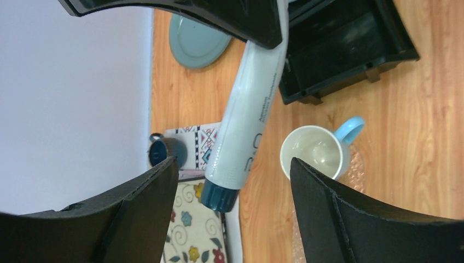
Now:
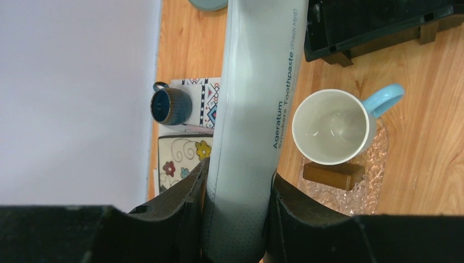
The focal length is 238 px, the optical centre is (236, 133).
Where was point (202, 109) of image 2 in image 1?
[197, 153]
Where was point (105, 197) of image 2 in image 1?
hidden
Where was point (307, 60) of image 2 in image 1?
[285, 103]
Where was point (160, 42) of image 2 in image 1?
[152, 97]
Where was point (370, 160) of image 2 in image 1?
[351, 181]
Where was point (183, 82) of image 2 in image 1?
[176, 131]
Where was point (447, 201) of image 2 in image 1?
[421, 208]
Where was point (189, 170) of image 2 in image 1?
[189, 213]
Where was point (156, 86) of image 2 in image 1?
[152, 137]
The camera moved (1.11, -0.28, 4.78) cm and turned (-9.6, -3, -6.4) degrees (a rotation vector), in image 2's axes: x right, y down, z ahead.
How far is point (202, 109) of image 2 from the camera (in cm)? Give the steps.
In image 1: (197, 153)
Lens distortion: small
Corrected for the turn = (197, 153) rotated by (9.6, 3, 6.4) degrees = (210, 109)
Parallax in x = 210 - 202 = 8 px, too small to triangulate
Depth ~ 52.6 cm
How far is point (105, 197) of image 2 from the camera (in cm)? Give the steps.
In image 1: hidden, so can't triangulate
Depth ~ 61.7 cm
